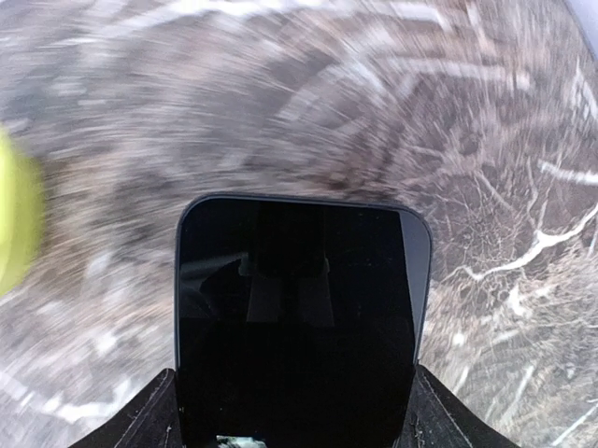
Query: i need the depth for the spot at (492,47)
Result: Roughly 15.6 cm from the viewpoint.
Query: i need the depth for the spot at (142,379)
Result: Roughly 15.3 cm from the viewpoint.
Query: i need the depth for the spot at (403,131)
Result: Roughly 15.5 cm from the viewpoint.
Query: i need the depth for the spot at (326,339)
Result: Roughly 8.6 cm from the viewpoint.
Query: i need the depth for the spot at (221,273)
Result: Roughly 8.7 cm from the viewpoint.
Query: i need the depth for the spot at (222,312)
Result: Roughly 8.6 cm from the viewpoint.
